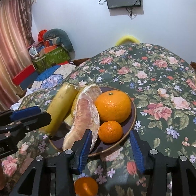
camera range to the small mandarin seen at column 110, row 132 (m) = 0.14
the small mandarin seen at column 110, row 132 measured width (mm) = 37
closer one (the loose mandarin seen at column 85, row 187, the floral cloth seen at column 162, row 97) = loose mandarin
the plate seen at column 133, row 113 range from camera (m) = 0.19
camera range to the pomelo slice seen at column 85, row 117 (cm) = 15
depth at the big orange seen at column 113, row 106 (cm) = 16
